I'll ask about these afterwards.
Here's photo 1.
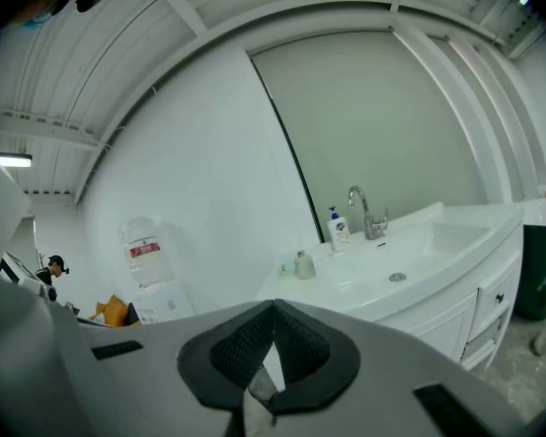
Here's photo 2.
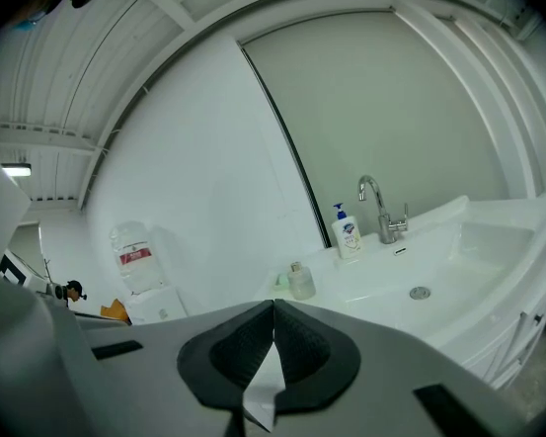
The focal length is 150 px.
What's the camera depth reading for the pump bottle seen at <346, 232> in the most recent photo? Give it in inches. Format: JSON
{"estimate_in": 19.1}
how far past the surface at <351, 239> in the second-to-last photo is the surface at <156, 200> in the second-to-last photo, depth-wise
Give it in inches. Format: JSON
{"estimate_in": 14.3}
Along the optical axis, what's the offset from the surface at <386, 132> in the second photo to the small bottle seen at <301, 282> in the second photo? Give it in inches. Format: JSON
{"estimate_in": -10.0}
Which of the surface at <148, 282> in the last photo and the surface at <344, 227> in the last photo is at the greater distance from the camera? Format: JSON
{"estimate": "surface at <148, 282> in the last photo"}
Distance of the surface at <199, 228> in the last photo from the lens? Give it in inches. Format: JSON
{"estimate_in": 30.5}
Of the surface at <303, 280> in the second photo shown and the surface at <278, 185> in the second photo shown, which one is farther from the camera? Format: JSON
{"estimate": "surface at <278, 185> in the second photo shown"}
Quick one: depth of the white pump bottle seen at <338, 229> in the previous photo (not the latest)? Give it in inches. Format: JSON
{"estimate_in": 24.6}
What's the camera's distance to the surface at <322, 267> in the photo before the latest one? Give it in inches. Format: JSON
{"estimate_in": 22.8}
